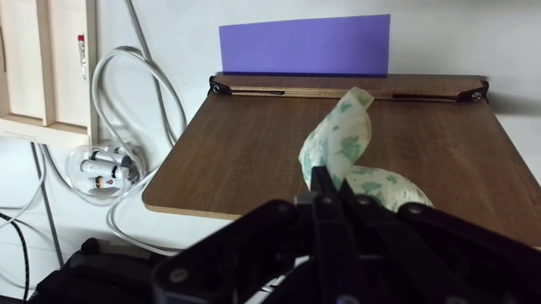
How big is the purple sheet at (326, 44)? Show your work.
True size: about 26.1 cm
Opposite edges: (220, 44), (388, 44)
Size in the image = 388 - 220 = 168 px
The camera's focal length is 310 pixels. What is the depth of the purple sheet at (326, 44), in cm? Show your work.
Distance from the camera = focal length * true size / size in the image = 310 * 26.1 / 168 = 48.2 cm
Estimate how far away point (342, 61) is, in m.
0.479
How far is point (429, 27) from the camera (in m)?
0.441
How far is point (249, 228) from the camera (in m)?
0.107
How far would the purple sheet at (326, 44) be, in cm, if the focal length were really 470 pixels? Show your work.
Distance from the camera = focal length * true size / size in the image = 470 * 26.1 / 168 = 73.0 cm
